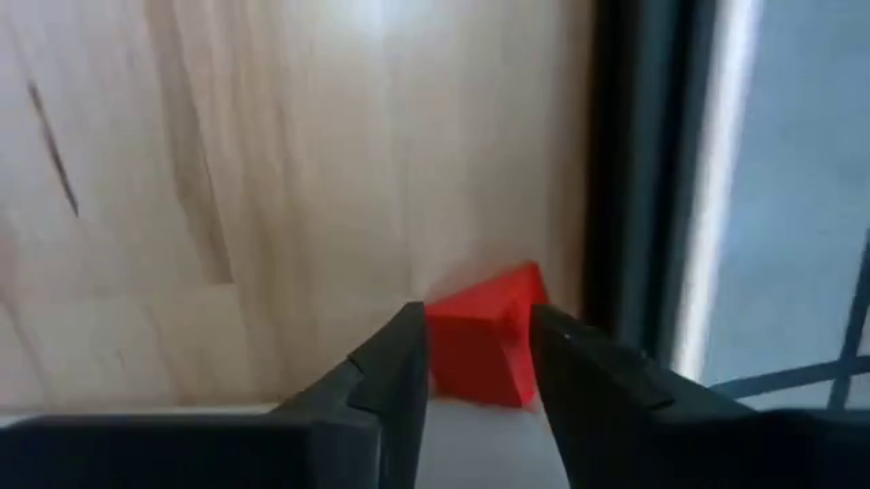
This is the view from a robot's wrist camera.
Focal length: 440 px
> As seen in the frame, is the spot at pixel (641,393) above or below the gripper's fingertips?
The spot at pixel (641,393) appears below the gripper's fingertips in the frame.
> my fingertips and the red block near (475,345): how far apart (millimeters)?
My estimate: 9 mm.
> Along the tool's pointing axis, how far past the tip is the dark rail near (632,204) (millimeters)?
About 17 mm.
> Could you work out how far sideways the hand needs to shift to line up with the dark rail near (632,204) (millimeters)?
40 mm right, more or less.
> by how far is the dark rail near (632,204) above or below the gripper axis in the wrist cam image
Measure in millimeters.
26 mm up in the tool frame.
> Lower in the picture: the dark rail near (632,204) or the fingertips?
The fingertips are lower in the picture.
